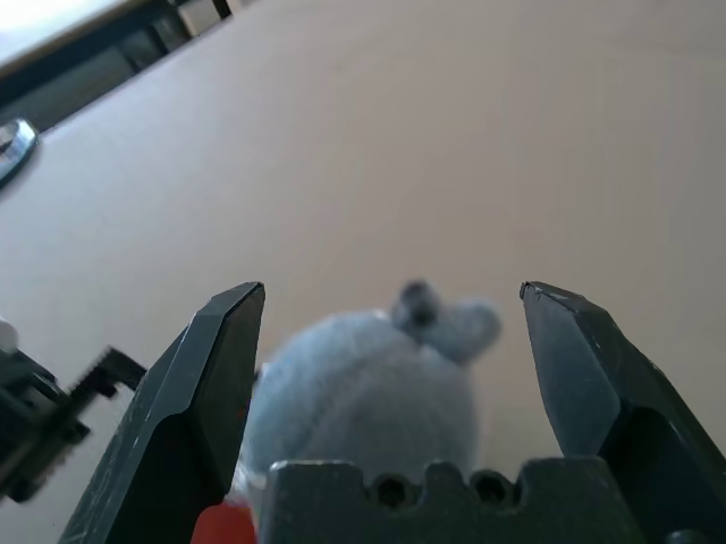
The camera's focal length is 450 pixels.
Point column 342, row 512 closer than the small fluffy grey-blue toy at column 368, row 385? yes
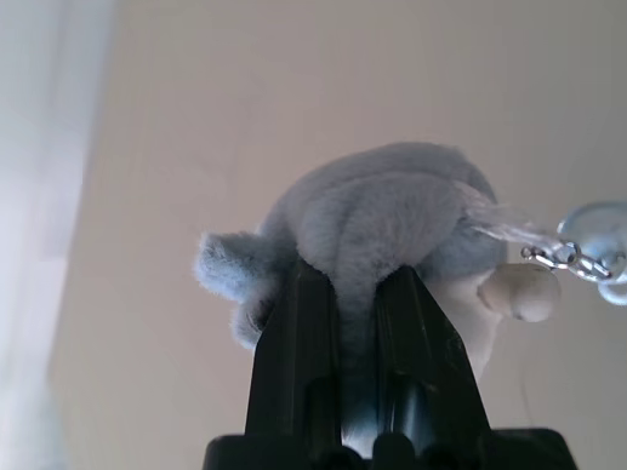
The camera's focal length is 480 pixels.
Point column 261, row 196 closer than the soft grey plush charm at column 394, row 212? no
